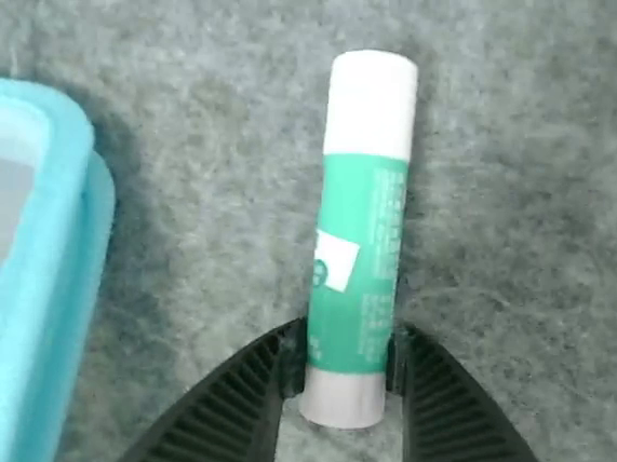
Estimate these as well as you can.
[request] I'd like the real length of the green-and-white glue stick near column 357, row 239, please. Measure in meters.
[reply] 0.084
[request] From this photo, how wide is the green-and-white glue stick near column 357, row 239? Measure in meters.
[reply] 0.019
[request] How far does the green-and-white glue stick near column 357, row 239 lie from the point of view of this shot? Measure in meters.
[reply] 0.108
